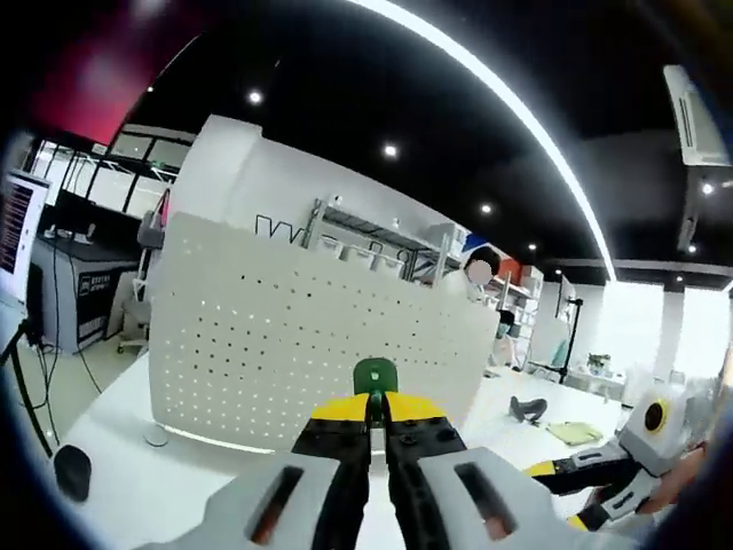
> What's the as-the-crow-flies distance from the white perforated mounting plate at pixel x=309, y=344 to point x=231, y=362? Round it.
Approximately 13 centimeters
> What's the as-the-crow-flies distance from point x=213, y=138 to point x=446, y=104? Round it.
Approximately 245 centimeters
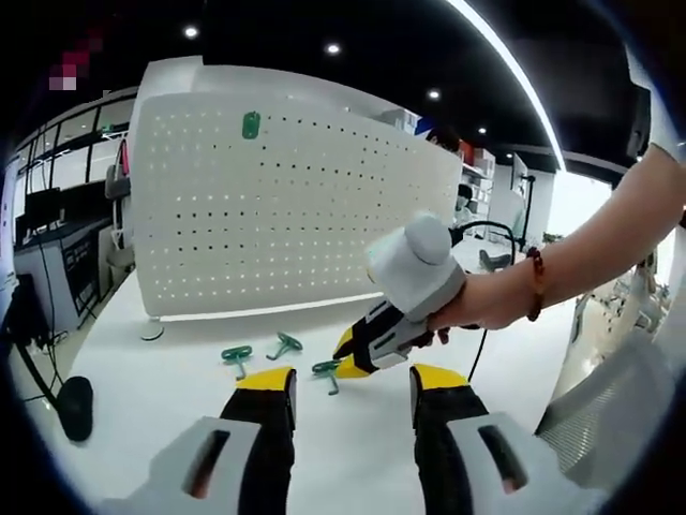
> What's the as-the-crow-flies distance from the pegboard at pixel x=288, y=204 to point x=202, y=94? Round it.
Approximately 24 centimeters
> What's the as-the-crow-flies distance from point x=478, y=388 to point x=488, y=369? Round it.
Approximately 6 centimeters
